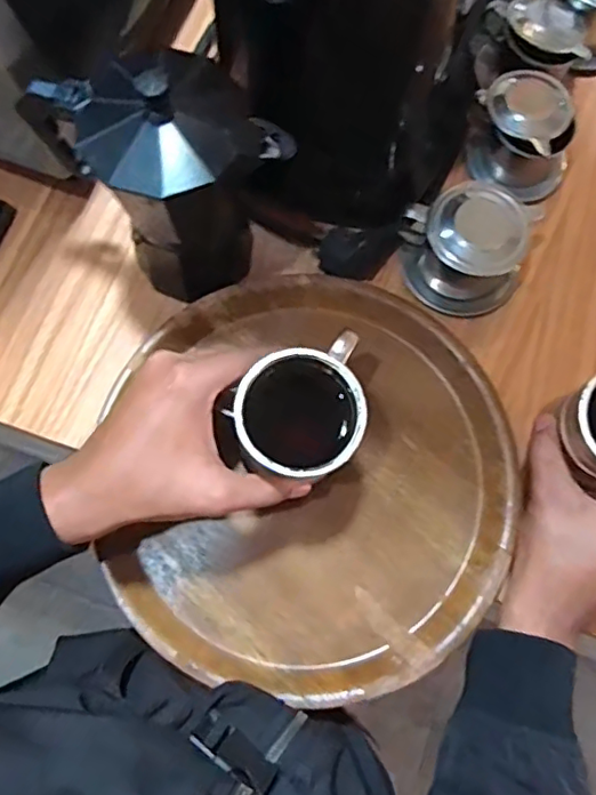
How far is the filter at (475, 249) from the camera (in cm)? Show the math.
Edges: (502, 189), (439, 313)
Real size ≈ 10.3 cm
Size in pixels = √((502 - 439)² + (313 - 189)²) = 139 px
Focal length ≈ 640 px
Distance = focal length × real size / size in pixels = 640 × 10.3 / 139 = 47.4 cm
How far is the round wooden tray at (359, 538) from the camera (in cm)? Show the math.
Edges: (304, 273), (304, 709)
Real size ≈ 31.0 cm
Size in pixels = 709 - 273 = 436 px
Distance = focal length × real size / size in pixels = 640 × 31.0 / 436 = 45.5 cm
